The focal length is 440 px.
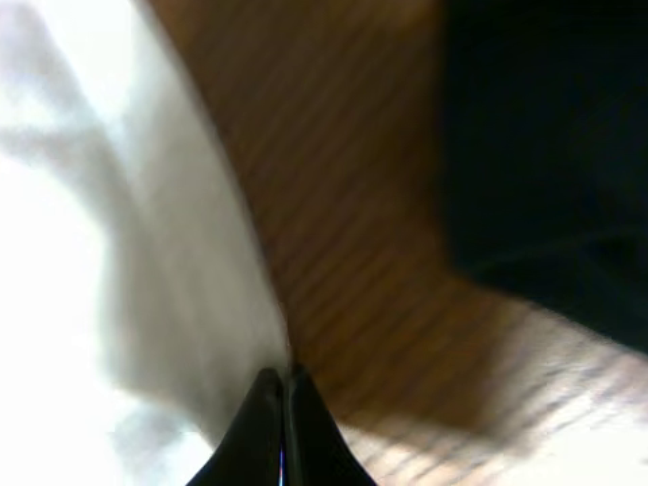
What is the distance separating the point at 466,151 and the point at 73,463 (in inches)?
4.94

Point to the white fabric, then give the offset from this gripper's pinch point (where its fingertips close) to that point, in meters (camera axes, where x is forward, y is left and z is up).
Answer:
[16,243], offset (0.010, 0.069, 0.034)

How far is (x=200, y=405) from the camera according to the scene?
102mm

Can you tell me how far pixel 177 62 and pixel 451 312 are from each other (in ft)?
0.248

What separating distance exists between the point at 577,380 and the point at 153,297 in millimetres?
88

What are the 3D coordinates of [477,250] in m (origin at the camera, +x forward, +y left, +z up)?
(0.082, -0.027, -0.001)

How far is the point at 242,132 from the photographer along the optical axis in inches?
3.53

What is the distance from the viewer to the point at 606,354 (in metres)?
0.082

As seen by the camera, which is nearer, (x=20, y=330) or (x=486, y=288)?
(x=486, y=288)

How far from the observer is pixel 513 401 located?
87 millimetres

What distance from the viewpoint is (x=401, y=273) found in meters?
0.088

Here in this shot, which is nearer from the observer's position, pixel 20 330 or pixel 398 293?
pixel 398 293

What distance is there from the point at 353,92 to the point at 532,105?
3.1 centimetres

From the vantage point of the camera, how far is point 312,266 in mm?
92

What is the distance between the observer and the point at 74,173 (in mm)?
96

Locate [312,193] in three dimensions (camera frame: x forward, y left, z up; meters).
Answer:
(0.089, 0.002, 0.010)

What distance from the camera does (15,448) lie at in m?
0.116
